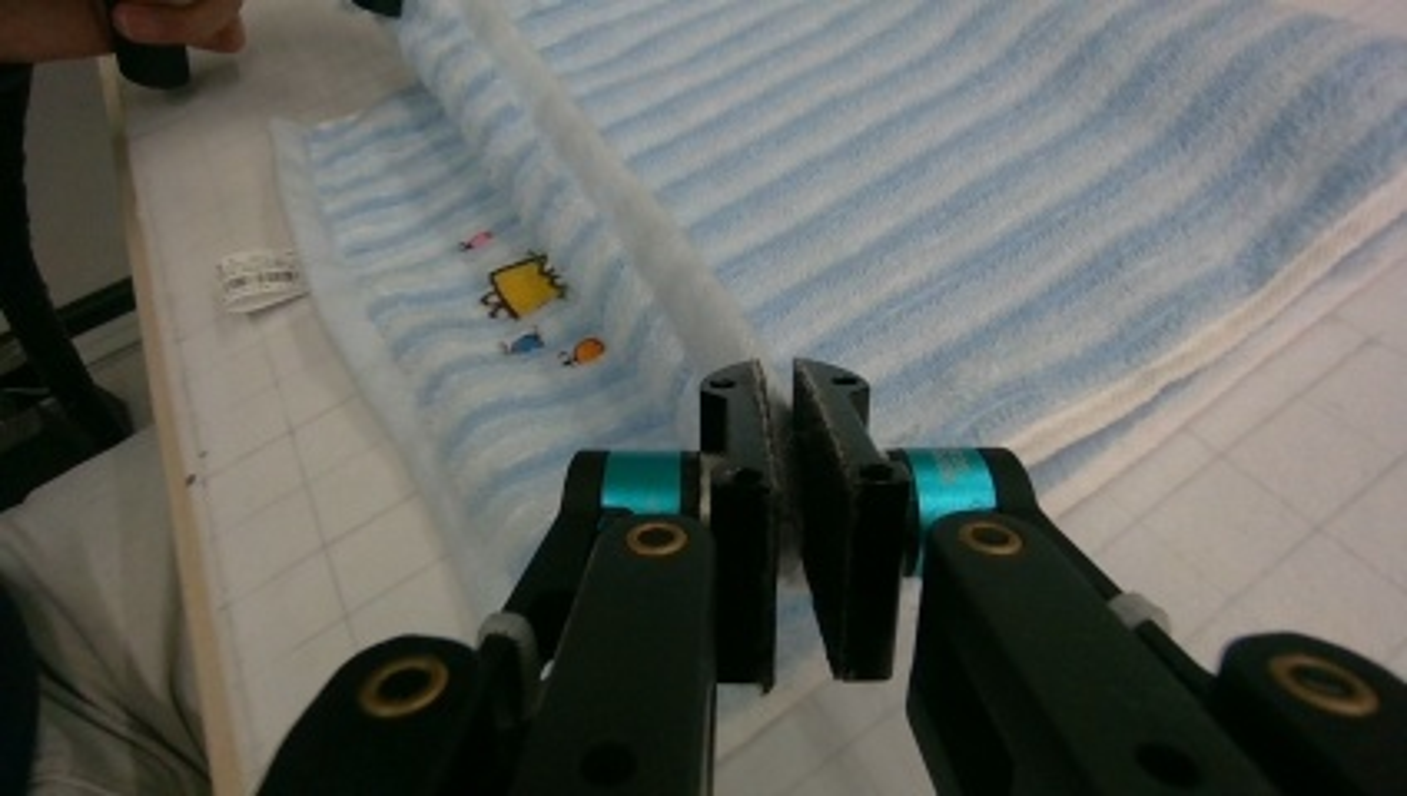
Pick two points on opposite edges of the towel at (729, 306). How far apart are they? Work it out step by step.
Actual size: about 25.1 cm
Edge pixels: (320, 306), (1325, 306)
Size in pixels = 1325 - 320 = 1005 px
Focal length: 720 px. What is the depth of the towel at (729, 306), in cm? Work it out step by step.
Depth = focal length * actual size / size in pixels = 720 * 25.1 / 1005 = 18.0 cm
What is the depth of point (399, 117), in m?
0.26
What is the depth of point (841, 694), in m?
0.13
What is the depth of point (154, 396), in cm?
20.0
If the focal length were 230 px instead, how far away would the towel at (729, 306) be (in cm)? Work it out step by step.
Depth = focal length * actual size / size in pixels = 230 * 25.1 / 1005 = 5.7 cm
